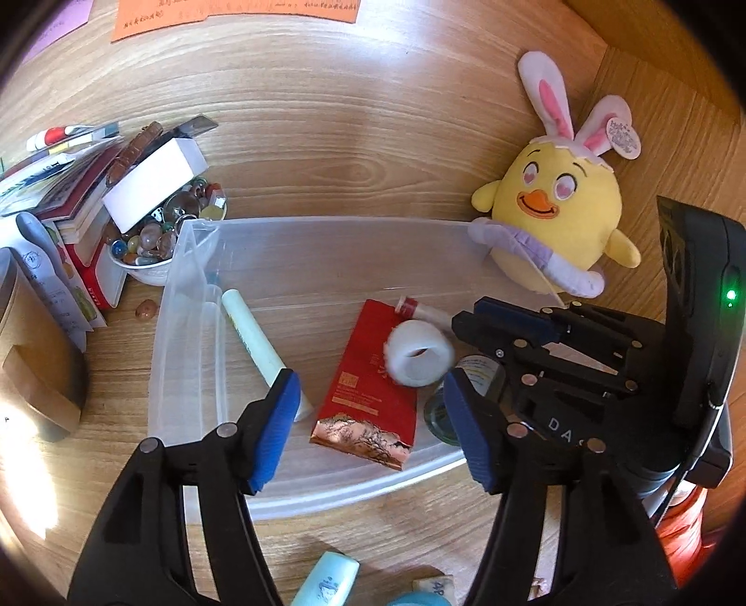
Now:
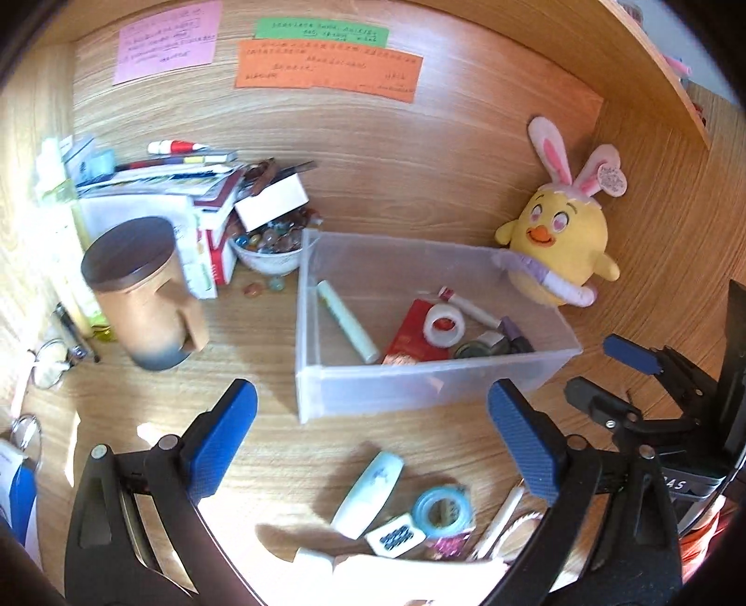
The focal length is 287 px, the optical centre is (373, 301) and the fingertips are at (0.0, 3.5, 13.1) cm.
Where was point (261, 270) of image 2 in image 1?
[149, 282]
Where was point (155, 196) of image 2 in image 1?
out of view
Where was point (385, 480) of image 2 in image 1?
[336, 591]
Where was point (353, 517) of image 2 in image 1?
out of view
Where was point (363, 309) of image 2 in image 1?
[292, 324]
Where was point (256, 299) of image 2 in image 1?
[149, 323]
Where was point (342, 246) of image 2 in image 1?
[254, 236]
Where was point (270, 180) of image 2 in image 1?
[136, 158]
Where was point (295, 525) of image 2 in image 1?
out of view
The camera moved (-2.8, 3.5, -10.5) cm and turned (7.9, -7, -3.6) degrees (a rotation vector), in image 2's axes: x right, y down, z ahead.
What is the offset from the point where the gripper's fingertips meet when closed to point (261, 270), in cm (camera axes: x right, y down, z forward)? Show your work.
In image 1: (149, 282)
Lens distortion: too large to triangulate
Depth by eye ≈ 30.1 cm
Right of the camera ≈ -12.5 cm
Down from the camera ≈ -3.5 cm
From the fingertips = (right, down, depth) - fingertips = (-12.5, -3.5, 30.1) - (0.0, 3.5, 13.1) = (-12.5, -7.0, 17.0) cm
Between the fingers? no
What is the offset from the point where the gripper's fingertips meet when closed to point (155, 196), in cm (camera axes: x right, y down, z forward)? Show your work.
In image 1: out of view, so can't triangulate
Depth by eye ≈ 17.1 cm
Right of the camera ≈ -17.6 cm
Down from the camera ≈ -8.5 cm
From the fingertips = (right, down, depth) - fingertips = (-17.6, -8.5, 17.1) - (0.0, 3.5, 13.1) = (-17.6, -12.0, 4.0) cm
Between the fingers? no
